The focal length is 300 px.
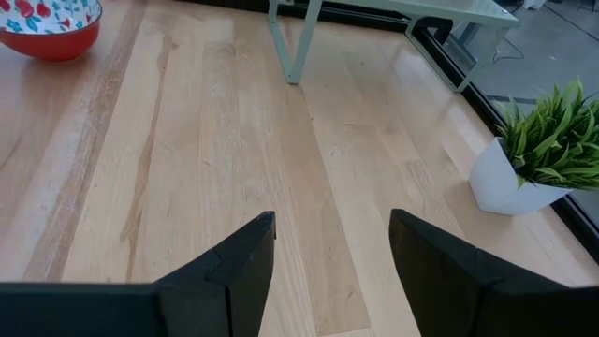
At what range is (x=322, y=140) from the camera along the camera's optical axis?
37.9 centimetres

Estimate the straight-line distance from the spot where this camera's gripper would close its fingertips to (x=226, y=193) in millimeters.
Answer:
207

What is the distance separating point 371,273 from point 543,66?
379.2cm

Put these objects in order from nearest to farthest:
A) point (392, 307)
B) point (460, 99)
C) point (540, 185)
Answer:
1. point (392, 307)
2. point (540, 185)
3. point (460, 99)

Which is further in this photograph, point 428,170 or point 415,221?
point 428,170

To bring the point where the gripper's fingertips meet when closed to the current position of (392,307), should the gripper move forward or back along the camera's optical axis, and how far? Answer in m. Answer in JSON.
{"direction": "forward", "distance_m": 0.151}

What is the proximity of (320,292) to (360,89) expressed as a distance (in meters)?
0.328

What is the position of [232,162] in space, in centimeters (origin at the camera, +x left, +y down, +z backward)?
(7.3, -0.9, -32.6)

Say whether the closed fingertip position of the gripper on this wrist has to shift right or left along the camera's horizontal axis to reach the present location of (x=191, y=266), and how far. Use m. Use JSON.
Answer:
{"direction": "left", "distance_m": 0.034}

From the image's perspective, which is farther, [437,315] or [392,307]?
[392,307]

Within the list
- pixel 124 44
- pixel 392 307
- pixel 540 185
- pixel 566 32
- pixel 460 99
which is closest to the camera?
pixel 392 307

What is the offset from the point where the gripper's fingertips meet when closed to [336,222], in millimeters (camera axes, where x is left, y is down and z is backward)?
(-26, 34, -196)

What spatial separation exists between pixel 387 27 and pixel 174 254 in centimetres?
61.8

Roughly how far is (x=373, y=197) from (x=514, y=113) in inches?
7.11

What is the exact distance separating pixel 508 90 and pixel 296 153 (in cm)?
289.2

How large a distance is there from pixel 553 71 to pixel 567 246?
3612 millimetres

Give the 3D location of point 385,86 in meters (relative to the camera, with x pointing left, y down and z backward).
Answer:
(-0.139, -0.138, -0.496)

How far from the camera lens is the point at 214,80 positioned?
0.410m

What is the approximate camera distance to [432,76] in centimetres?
55.8

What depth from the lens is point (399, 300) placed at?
26.6 centimetres

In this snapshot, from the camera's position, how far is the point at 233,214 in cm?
28.5

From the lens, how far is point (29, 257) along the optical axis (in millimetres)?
225

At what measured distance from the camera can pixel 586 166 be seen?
272 mm

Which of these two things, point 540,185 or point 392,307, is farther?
point 540,185

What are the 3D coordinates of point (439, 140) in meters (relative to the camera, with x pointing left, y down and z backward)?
(-0.199, -0.043, -0.431)

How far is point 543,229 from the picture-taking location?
36.1 cm

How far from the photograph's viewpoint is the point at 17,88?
0.329 meters
